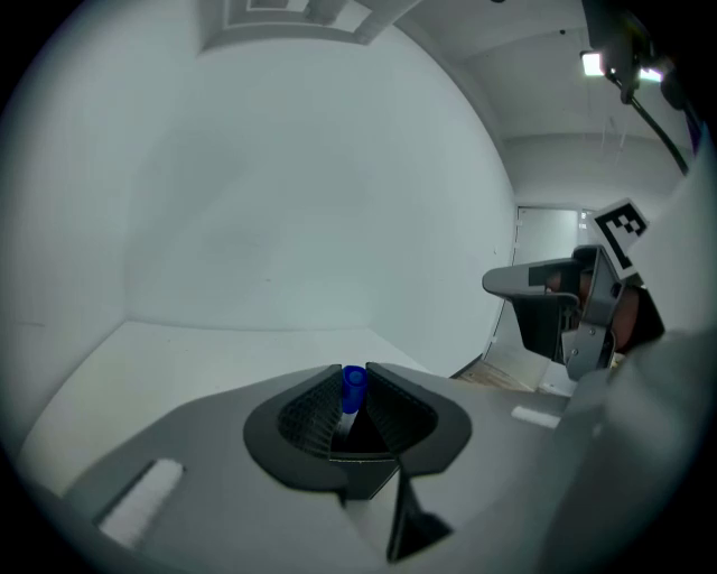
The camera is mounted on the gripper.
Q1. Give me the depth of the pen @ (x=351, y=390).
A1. The camera is 4 inches from the pen @ (x=351, y=390).

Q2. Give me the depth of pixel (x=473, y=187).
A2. The camera is 37 inches from pixel (x=473, y=187).

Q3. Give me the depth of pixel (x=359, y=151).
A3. The camera is 19 inches from pixel (x=359, y=151).

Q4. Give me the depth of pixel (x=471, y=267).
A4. The camera is 44 inches from pixel (x=471, y=267).

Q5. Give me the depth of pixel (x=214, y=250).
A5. The camera is 14 inches from pixel (x=214, y=250).

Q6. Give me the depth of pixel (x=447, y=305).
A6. The camera is 40 inches from pixel (x=447, y=305).

